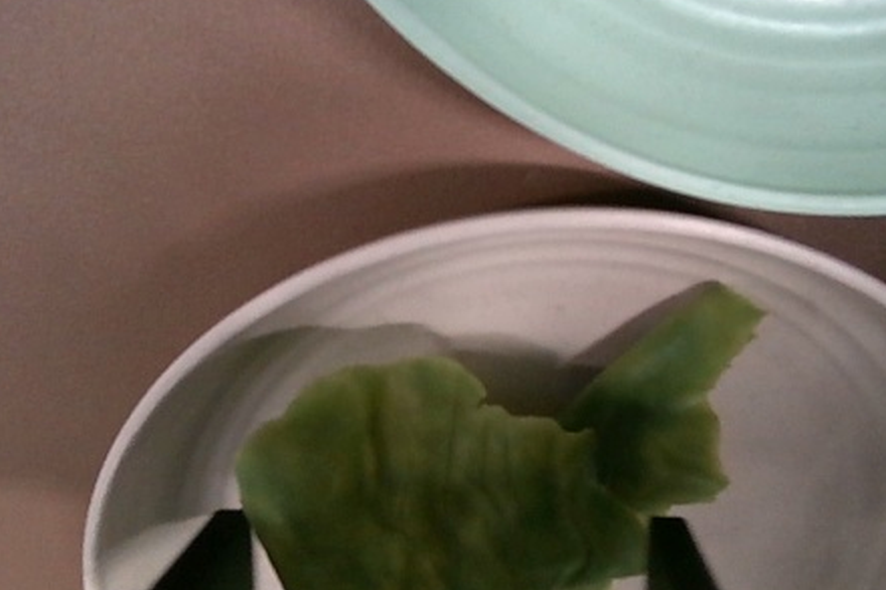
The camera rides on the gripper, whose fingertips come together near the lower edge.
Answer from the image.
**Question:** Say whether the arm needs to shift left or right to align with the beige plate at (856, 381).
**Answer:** Right.

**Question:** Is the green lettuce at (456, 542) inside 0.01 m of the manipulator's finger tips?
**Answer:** No.

